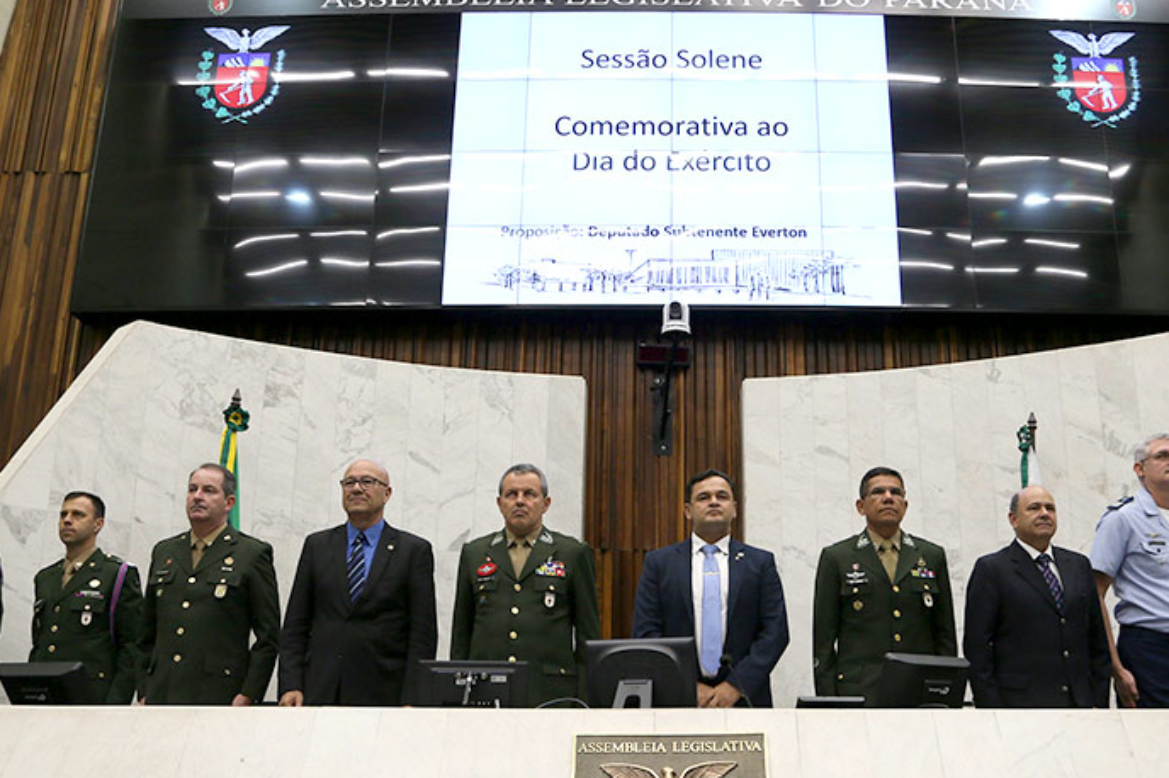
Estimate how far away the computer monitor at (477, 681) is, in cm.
251.4
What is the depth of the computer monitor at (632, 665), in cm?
253.1
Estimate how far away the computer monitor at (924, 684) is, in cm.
249.6
